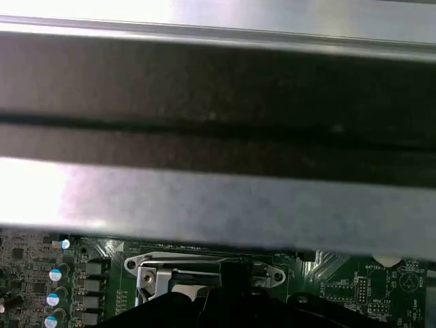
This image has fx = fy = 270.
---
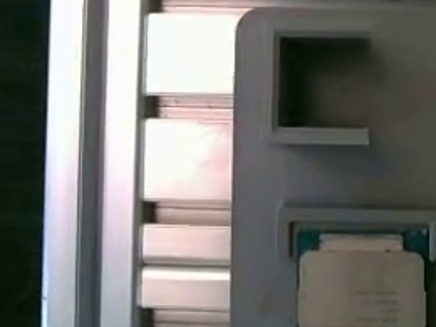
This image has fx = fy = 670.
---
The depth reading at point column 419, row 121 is 234 mm.
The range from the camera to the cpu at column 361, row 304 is 227 mm.
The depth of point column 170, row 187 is 259 mm.
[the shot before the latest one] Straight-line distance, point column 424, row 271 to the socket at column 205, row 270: 142 mm.
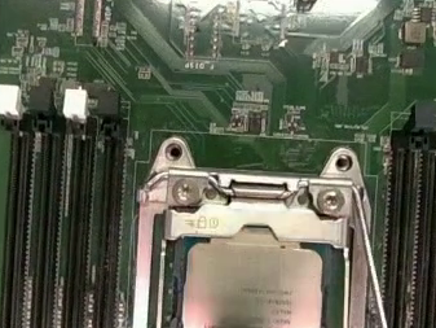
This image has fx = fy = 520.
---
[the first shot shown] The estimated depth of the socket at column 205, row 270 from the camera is 171 mm.
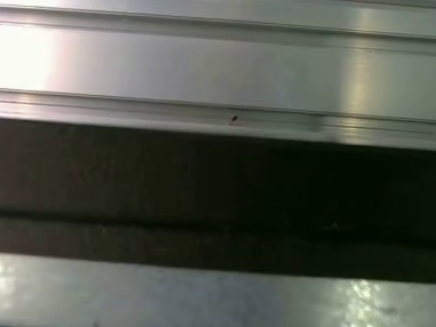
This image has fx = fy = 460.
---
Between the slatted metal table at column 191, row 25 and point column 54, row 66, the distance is 69 mm.
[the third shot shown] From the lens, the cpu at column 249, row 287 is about 163 mm away.
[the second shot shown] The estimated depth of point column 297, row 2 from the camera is 245 mm.
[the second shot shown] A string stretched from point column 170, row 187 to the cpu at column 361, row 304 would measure 83 mm.
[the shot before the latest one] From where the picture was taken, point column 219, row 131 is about 171 mm away.
